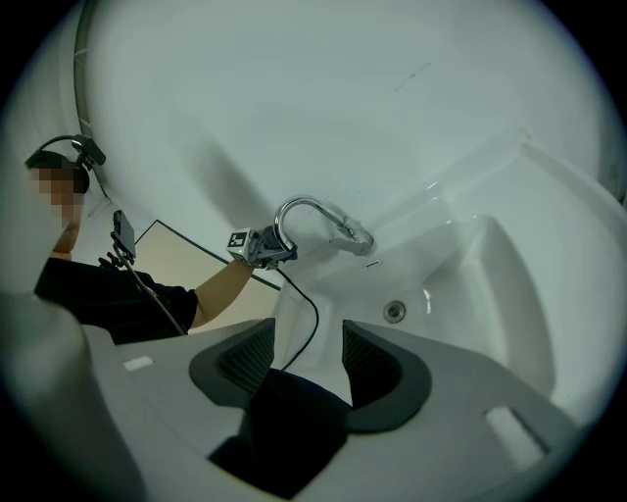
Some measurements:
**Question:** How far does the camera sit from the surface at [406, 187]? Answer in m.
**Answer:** 0.318

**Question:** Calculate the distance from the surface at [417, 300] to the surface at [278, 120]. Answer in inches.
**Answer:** 22.3

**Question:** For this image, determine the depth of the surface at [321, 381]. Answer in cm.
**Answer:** 37.8

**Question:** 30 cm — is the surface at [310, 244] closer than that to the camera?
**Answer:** no

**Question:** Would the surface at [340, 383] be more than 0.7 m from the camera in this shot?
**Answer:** no

